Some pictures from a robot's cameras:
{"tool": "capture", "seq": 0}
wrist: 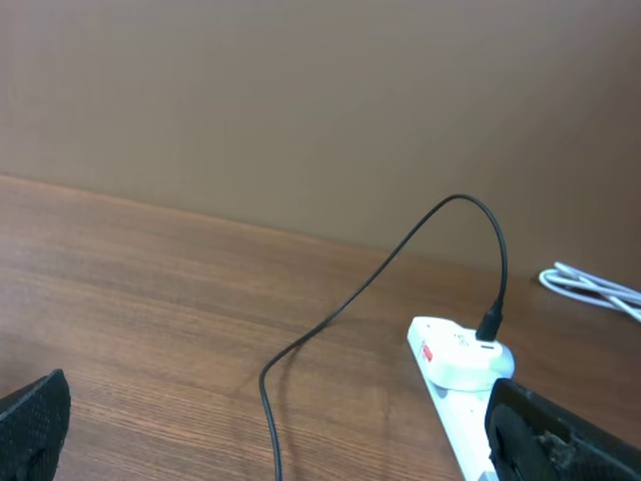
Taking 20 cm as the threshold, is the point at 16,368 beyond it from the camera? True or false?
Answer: True
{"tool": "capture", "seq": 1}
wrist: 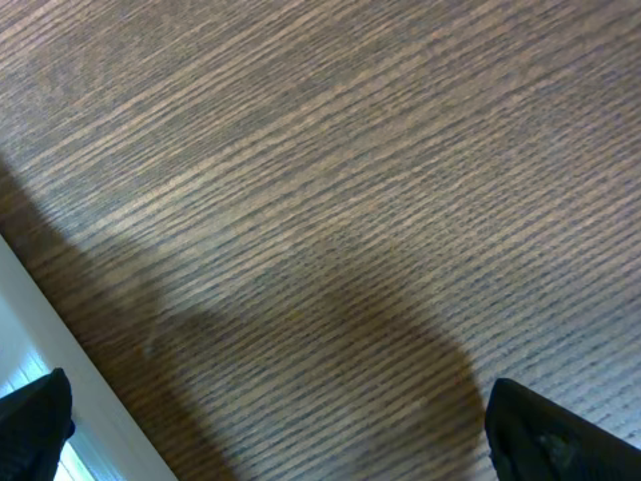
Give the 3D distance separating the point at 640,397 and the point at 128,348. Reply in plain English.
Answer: The point at 640,397 and the point at 128,348 sit about 12.4 cm from each other.
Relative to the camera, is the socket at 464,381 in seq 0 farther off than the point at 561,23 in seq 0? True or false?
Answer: False
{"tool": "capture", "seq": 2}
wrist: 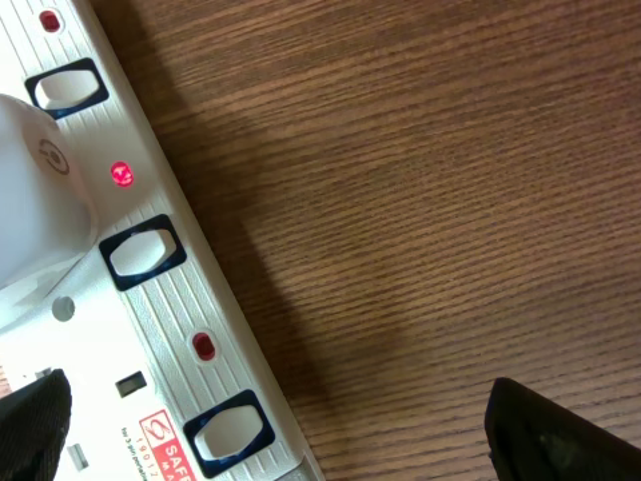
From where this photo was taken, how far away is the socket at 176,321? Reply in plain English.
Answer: The image puts the socket at 176,321 at a depth of 11.4 cm.
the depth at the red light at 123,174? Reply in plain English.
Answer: Seen from the camera, the red light at 123,174 lies at a depth of 11.7 cm.
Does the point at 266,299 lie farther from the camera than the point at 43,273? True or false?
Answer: True
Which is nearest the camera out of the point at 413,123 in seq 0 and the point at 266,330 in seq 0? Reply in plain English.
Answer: Out of the point at 413,123 in seq 0 and the point at 266,330 in seq 0, closest to the camera is the point at 266,330 in seq 0.
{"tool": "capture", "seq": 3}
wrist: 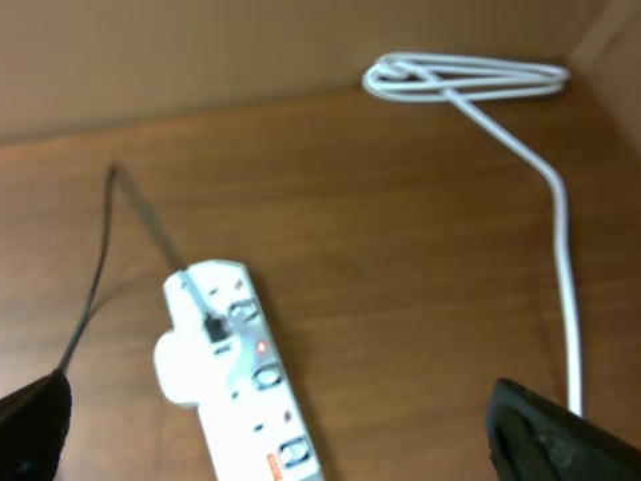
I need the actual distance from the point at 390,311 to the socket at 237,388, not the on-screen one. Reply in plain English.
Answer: In the real scene, the point at 390,311 and the socket at 237,388 are separated by 13.9 cm, point to point.
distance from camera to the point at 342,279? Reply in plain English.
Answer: Looking through the camera, the point at 342,279 is about 37.5 cm away.
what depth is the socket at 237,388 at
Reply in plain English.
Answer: Relative to the camera, the socket at 237,388 sits at a depth of 30.5 cm.
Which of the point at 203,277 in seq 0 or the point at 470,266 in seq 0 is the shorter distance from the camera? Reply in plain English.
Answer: Of the point at 203,277 in seq 0 and the point at 470,266 in seq 0, the lower depth value goes to the point at 203,277 in seq 0.
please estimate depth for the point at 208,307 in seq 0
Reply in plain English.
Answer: From the look of it, the point at 208,307 in seq 0 is 42.6 cm from the camera.
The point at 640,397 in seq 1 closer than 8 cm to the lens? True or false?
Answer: False
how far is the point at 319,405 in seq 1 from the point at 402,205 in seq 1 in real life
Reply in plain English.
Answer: As the crow flies, the point at 402,205 in seq 1 to the point at 319,405 in seq 1 is 5.5 cm.
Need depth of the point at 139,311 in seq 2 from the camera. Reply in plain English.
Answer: In camera coordinates, the point at 139,311 in seq 2 has a depth of 11.3 cm.
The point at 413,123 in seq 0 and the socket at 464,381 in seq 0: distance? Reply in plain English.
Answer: Measured point to point, the point at 413,123 in seq 0 and the socket at 464,381 in seq 0 are 34.3 cm apart.
